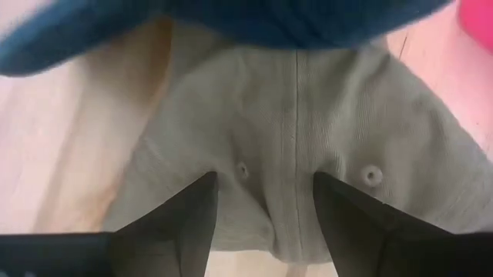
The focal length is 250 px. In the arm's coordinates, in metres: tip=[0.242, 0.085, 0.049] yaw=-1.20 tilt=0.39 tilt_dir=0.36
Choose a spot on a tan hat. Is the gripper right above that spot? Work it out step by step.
Tan hat: pixel (308, 146)
Where the gripper would land: (264, 176)
Gap right in the image ≈ 0.021 m
Gap up in the image ≈ 0.016 m
Image right, in the arm's axes = (cos(yaw), sin(yaw)) = (cos(-1.20), sin(-1.20)) = (0.362, -0.932)
Image up, in the arm's axes = (-sin(yaw), cos(yaw)) = (0.932, 0.362)
Move = gap right × image right + gap up × image up = 0.021 × (0.362, -0.932) + 0.016 × (0.932, 0.362) = (0.023, -0.014) m
New position = tip + move = (0.242, 0.085) + (0.023, -0.014) = (0.265, 0.071) m
Distance to move = √(0.023² + (-0.014)²) = 0.027 m
Lined up (within 0.02 m)? 0.027 ≥ 0.02, so no
